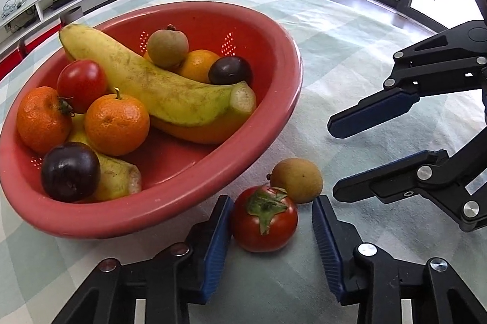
Reading this image like a line of Arabic text, which would you reach first, the brown round fruit near [298, 177] or the banana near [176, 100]?
The brown round fruit
If the items were listed from top to bottom as they appear in the image, would the red tomato near [263, 222] come before the banana?
No
If the banana shifted slightly right in the frame, would the horizontal distance between the banana and the red tomato near [263, 222] shrink?
Yes
